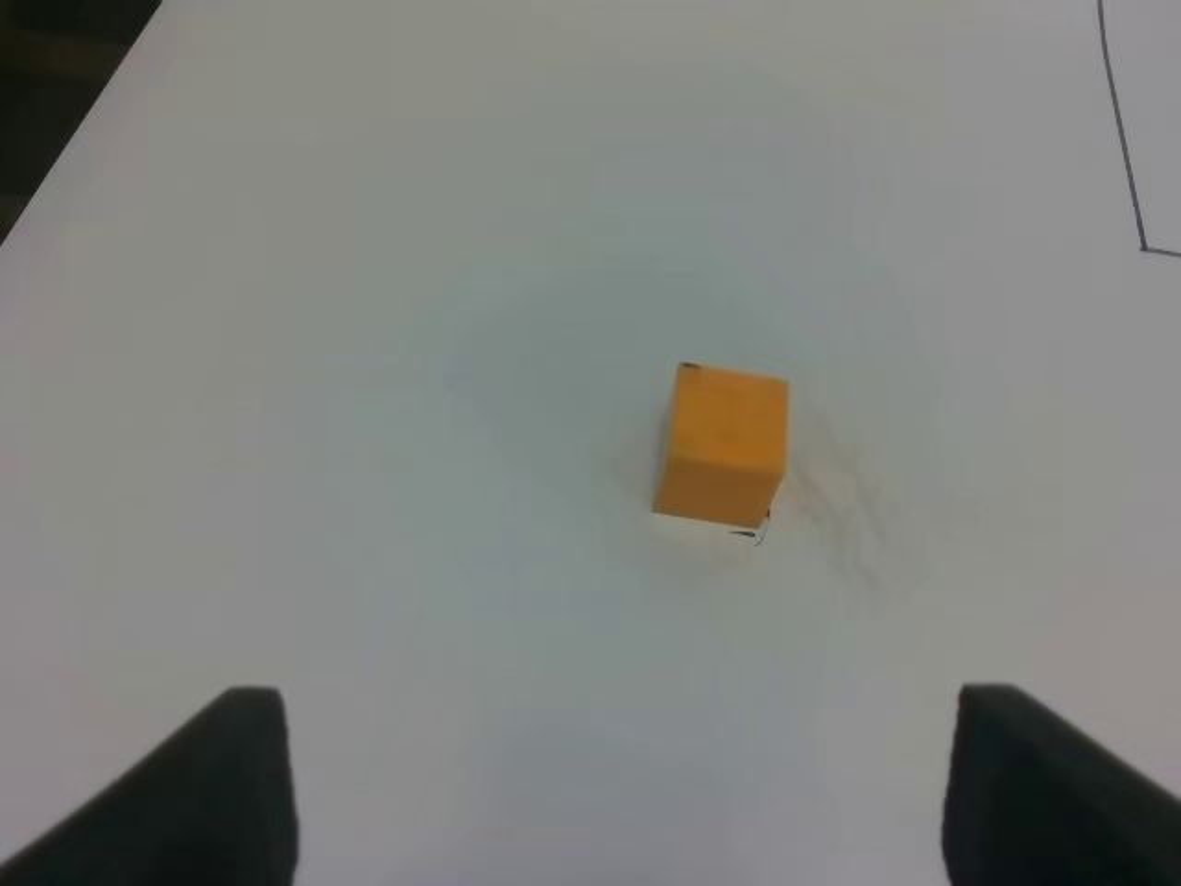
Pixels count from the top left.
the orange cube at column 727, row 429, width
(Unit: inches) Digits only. 1.6
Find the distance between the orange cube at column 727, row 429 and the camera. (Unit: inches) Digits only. 14.6
